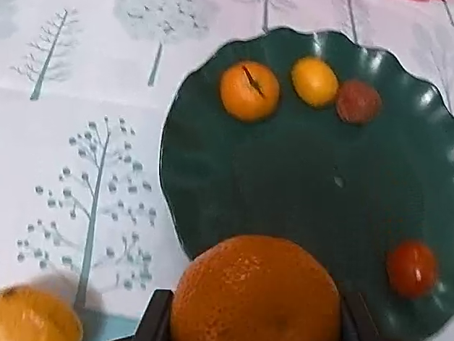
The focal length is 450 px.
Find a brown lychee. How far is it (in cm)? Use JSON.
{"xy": [356, 101], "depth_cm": 30.8}
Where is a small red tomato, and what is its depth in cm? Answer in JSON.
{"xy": [410, 269], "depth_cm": 25.8}
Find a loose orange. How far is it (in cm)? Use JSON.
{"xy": [29, 337], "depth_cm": 17.9}
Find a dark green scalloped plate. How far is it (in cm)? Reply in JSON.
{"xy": [325, 192], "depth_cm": 29.5}
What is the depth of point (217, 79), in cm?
29.8
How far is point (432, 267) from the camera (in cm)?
25.8
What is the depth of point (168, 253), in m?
0.26
